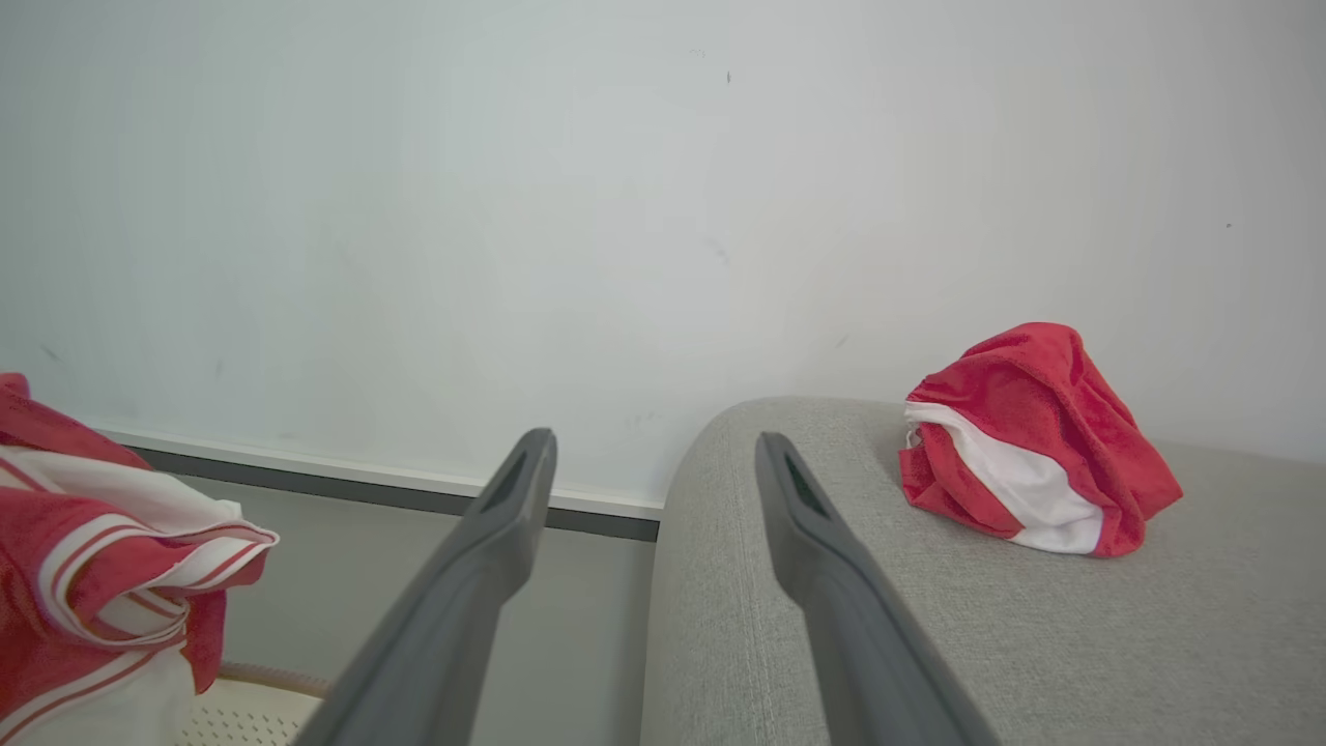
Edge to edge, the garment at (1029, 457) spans 12.4 centimeters.
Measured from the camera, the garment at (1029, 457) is 27.0 centimeters away.
